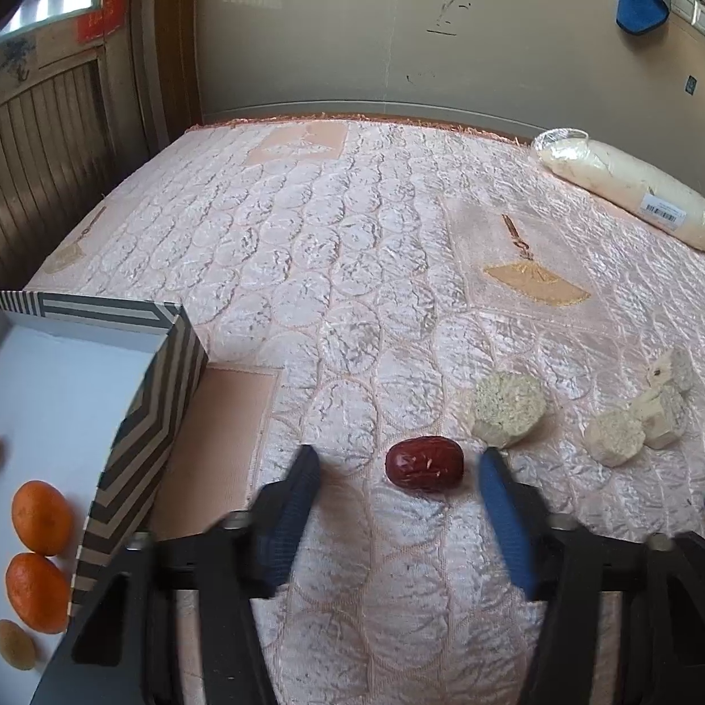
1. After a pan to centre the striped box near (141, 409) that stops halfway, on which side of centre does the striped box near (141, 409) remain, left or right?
left
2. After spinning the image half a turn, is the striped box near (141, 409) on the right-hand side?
yes
